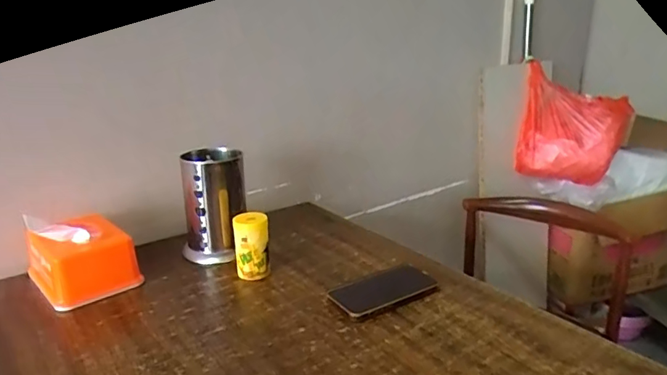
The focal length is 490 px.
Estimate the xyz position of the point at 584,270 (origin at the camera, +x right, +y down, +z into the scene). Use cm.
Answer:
(76.1, 25.1, 147.7)

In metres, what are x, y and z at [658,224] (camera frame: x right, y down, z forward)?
(0.958, 0.108, 1.438)

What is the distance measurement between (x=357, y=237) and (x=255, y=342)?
0.992 feet

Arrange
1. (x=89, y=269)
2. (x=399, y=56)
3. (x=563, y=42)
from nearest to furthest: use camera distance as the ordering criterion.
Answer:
1. (x=89, y=269)
2. (x=399, y=56)
3. (x=563, y=42)

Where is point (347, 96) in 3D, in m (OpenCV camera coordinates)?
(0.030, -0.187, 1.001)

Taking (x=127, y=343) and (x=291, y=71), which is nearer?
(x=127, y=343)

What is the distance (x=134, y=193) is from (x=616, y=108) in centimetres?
116.7

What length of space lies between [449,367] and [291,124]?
54.5cm

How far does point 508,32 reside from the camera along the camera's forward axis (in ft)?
4.17

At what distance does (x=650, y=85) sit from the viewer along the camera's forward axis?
1.70 metres

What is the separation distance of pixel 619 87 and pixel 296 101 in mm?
1345

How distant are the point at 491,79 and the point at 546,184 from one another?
380 millimetres

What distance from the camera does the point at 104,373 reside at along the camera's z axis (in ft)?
1.64

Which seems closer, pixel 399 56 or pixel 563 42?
pixel 399 56

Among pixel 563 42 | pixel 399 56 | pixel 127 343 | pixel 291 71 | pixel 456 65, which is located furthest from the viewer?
pixel 563 42

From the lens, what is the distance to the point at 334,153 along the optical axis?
1.09 meters

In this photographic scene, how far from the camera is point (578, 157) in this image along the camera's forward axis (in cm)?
125.8

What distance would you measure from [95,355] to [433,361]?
0.36 metres

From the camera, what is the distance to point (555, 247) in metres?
1.51

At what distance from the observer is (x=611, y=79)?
5.463 feet

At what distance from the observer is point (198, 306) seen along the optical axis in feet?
2.04

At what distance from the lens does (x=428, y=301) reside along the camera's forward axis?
625 mm

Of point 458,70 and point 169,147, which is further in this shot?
point 458,70
